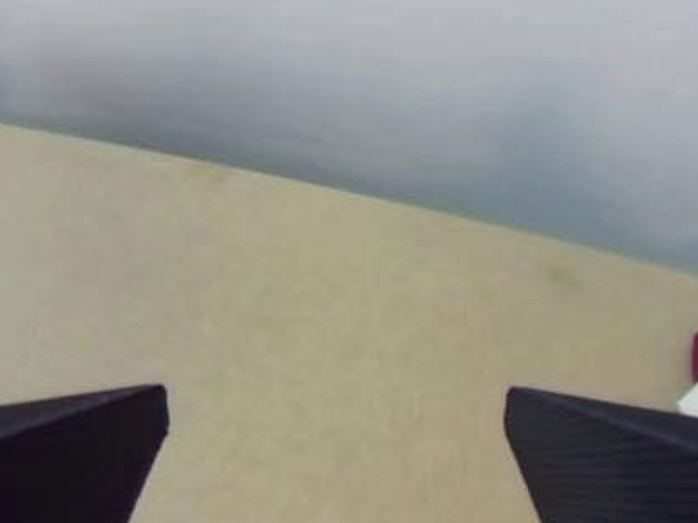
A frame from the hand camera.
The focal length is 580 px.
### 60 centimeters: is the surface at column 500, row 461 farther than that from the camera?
No.

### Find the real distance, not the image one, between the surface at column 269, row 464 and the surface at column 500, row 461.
Somewhere around 13.3 centimeters.

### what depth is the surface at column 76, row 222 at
Depth: 44.9 centimeters.

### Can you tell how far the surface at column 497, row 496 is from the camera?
It's 30.0 centimeters away.

